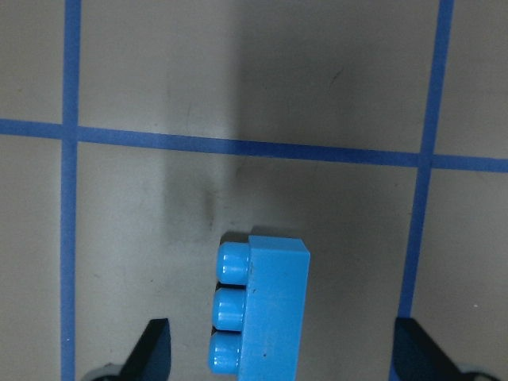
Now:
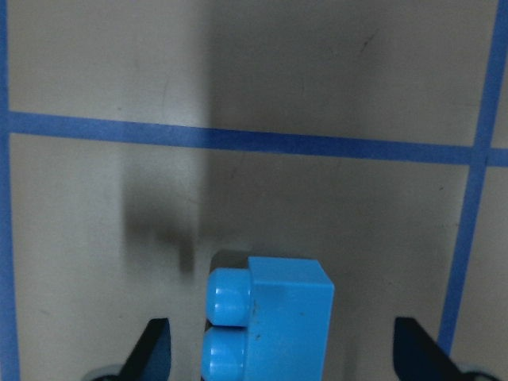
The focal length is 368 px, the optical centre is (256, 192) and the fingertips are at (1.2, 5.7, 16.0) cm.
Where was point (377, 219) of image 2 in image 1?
[347, 208]
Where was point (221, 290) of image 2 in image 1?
[227, 256]
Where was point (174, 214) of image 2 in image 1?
[194, 203]
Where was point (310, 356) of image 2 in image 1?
[293, 307]
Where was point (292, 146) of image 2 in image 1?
[281, 152]
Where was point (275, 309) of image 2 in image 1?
[266, 270]
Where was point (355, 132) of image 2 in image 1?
[329, 142]
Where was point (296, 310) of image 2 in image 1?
[282, 271]
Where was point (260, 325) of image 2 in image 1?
[256, 281]
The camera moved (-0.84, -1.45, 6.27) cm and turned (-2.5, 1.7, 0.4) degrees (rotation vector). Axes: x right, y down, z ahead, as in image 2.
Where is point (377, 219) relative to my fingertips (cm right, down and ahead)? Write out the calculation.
Same point in image 1: (347, 208)
Lens distortion: small
With the camera's turn undone = (347, 208) rotated by (2.5, -1.7, -0.4) degrees = (335, 191)
Shift in x = 335 - 377 = -42 px
Pixels from centre = 335 - 256 = 79 px
Depth = (focal length · move right - pixels from centre · move ahead) / shift = (368 · (-0.84) - 79 · 6.27) / (-42) = (-309.12 - 495.33) / (-42) = -804.45 / (-42) = 19.2 cm
Right of the camera = (x - centre x) · depth / focal length = (377 - 256) · 19.2 / 368 = 6.3 cm
Down from the camera = (y - centre y) · depth / focal length = (219 - 192) · 19.2 / 368 = 1.4 cm
From the fingertips = (right, down, depth) - fingertips = (6.3, 1.4, 19.2) - (1.2, 5.7, 16.0) = (5.1, -4.3, 3.2) cm
Would closing now pinch that exact spot? no
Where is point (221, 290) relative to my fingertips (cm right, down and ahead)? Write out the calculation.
Same point in image 1: (227, 256)
Lens distortion: small
With the camera's turn undone = (227, 256) rotated by (2.5, -1.7, -0.4) degrees = (217, 240)
Shift in y = 240 - 290 = -50 px
Pixels from centre = 240 - 192 = 48 px
Depth = (focal length · move down - pixels from centre · move ahead) / shift = (368 · (-1.45) - 48 · 6.27) / (-50) = (-533.6 - 300.96) / (-50) = -834.56 / (-50) = 16.7 cm
Right of the camera = (x - centre x) · depth / focal length = (221 - 256) · 16.7 / 368 = -1.6 cm
Down from the camera = (y - centre y) · depth / focal length = (290 - 192) · 16.7 / 368 = 4.4 cm
From the fingertips = (right, down, depth) - fingertips = (-1.6, 4.4, 16.7) - (1.2, 5.7, 16.0) = (-2.8, -1.3, 0.7) cm
Would closing now pinch that exact spot? maybe
